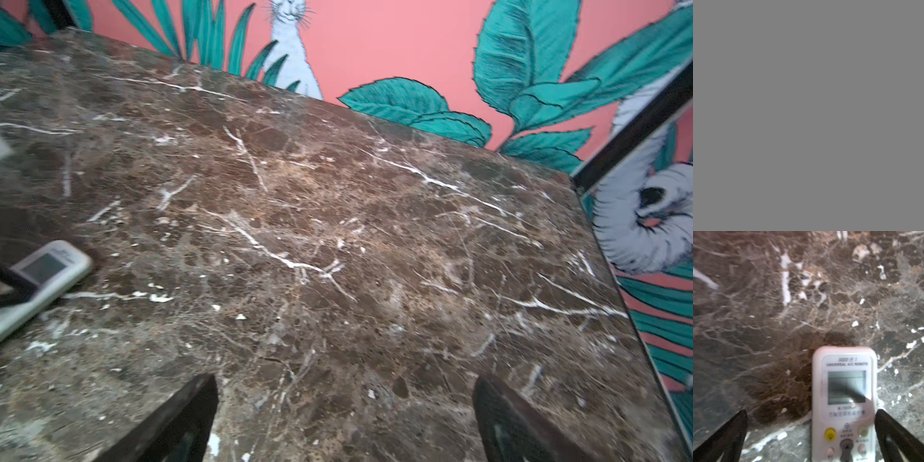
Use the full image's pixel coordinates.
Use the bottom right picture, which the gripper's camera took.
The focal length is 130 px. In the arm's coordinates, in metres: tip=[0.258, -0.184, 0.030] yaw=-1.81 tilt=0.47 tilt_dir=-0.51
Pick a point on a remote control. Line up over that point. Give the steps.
Remote control: at (844, 390)
Going straight down, the gripper lands at: (805, 404)
Error right in the image ≈ 0.026 m
Error up in the image ≈ 0.017 m
Image right, in the arm's axes = (cos(yaw), sin(yaw)) = (cos(-1.81), sin(-1.81)) = (-0.237, -0.972)
Image up, in the arm's axes = (-sin(yaw), cos(yaw)) = (0.972, -0.237)
Move = error right · image right + error up · image up = 0.026 · (-0.237, -0.972) + 0.017 · (0.972, -0.237) = (0.010, -0.029) m
New position = tip + move = (0.258, -0.184) + (0.010, -0.029) = (0.268, -0.213) m
Distance to move = √(0.010² + (-0.029)²) = 0.031 m
Lined up to begin with (within 0.02 m)? 0.031 ≥ 0.02, so no
